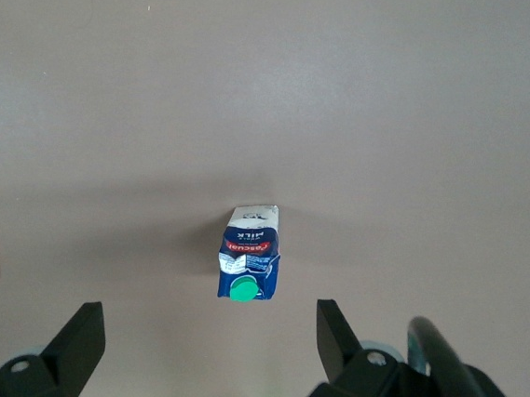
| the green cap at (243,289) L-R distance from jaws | 2.4 cm to the right. |
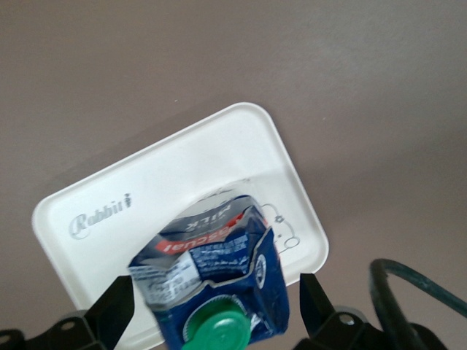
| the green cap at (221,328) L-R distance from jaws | 0.4 cm to the right. |
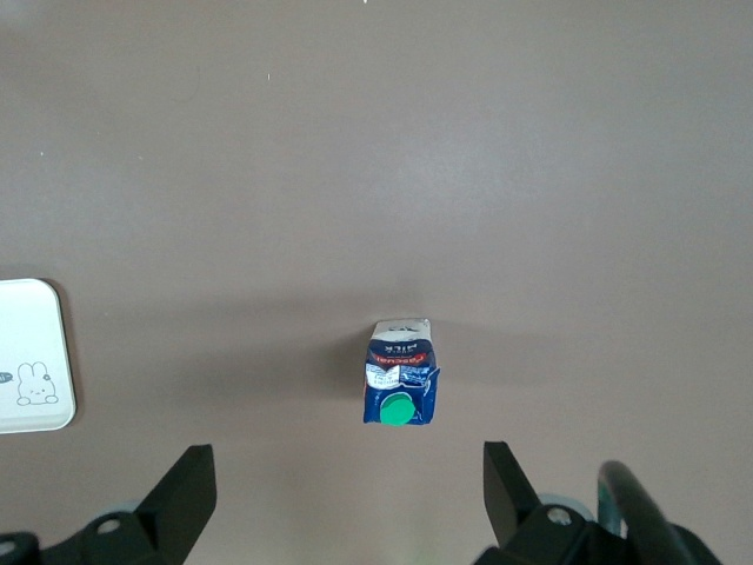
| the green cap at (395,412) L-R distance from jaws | 3.0 cm to the right. |
